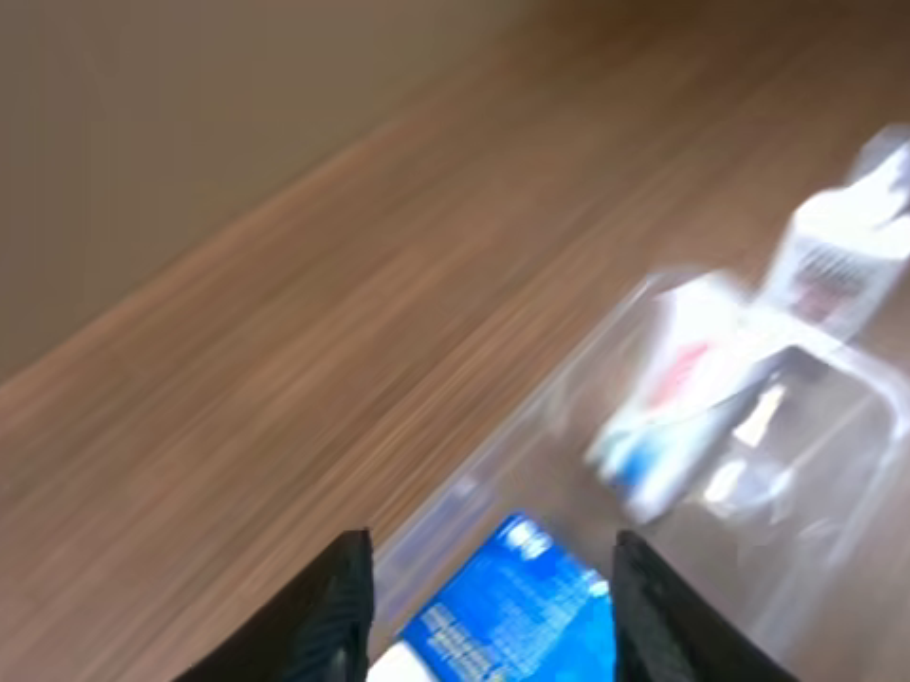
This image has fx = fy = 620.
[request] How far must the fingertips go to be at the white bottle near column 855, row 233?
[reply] About 0.299 meters
